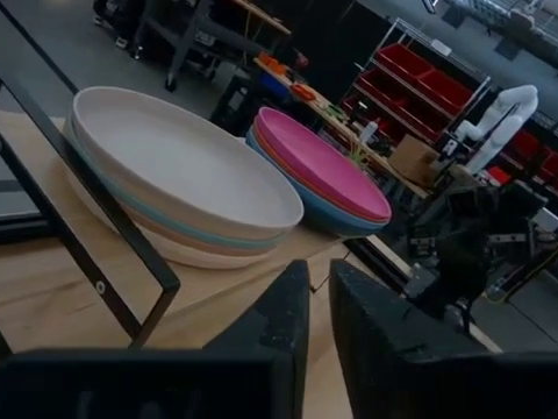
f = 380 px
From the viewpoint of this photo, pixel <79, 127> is 22.2 cm away.
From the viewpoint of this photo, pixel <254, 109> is 340.0 cm away.
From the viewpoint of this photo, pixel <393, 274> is 80.9 cm away.
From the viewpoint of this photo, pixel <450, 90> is 426.7 cm away.
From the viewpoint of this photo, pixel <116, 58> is 368.6 cm away.
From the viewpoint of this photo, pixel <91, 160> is 21.9 cm away.
